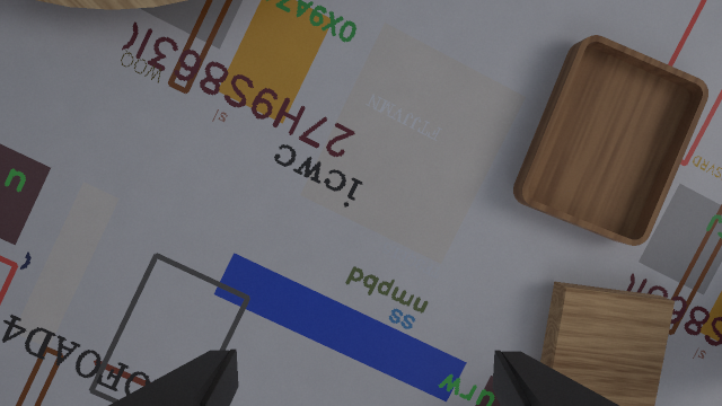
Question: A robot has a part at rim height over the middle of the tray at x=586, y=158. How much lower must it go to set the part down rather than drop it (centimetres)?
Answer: 0.8 cm

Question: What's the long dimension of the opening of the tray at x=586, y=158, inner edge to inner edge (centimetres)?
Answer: 7.5 cm

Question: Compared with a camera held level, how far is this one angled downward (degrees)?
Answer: 85°

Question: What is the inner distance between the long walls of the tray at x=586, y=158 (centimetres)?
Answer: 5.8 cm

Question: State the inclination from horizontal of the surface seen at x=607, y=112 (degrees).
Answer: 0°

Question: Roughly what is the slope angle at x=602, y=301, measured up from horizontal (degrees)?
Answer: 0°

